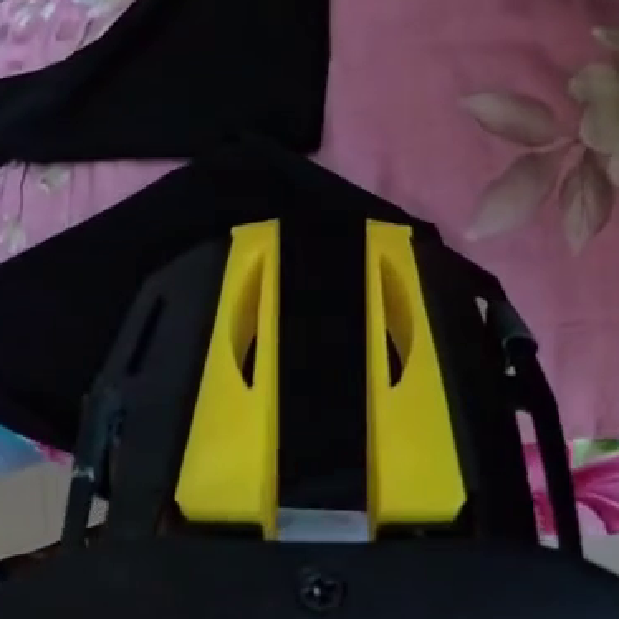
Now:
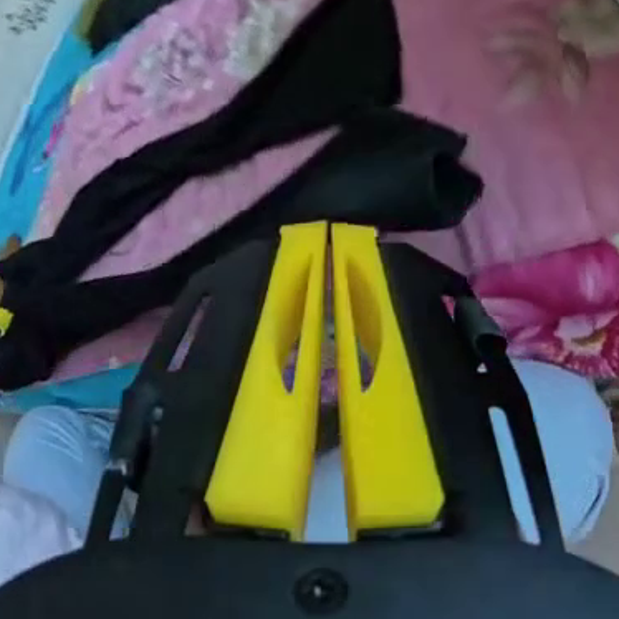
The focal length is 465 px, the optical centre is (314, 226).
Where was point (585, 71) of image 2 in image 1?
[603, 207]
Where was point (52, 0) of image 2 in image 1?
out of view
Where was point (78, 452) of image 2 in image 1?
out of view
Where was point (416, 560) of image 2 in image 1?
on the gripper
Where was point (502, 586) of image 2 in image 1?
on the gripper
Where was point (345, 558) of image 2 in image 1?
on the gripper
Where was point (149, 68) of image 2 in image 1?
out of view
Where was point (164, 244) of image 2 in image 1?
out of view
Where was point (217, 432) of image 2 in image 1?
on the gripper
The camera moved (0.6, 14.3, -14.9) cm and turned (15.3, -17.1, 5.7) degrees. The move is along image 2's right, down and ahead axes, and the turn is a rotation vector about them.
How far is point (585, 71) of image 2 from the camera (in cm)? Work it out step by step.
In image 1: (603, 207)
Lens distortion: too large to triangulate
Depth by eye ≈ 31.4 cm
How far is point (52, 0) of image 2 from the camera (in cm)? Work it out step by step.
In image 1: out of view, so can't triangulate
Depth by eye ≈ 185.3 cm
